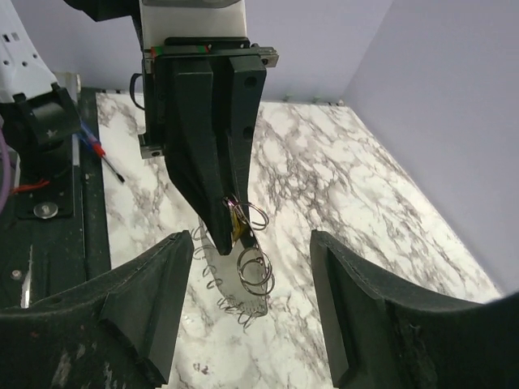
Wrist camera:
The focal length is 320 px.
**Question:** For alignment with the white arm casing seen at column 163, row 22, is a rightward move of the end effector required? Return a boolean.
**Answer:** False

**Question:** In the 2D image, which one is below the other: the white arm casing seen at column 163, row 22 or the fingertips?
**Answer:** The fingertips

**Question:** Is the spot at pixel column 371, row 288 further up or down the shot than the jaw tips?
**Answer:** Down

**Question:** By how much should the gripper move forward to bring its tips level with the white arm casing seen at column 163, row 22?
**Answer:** Approx. 9.3 cm

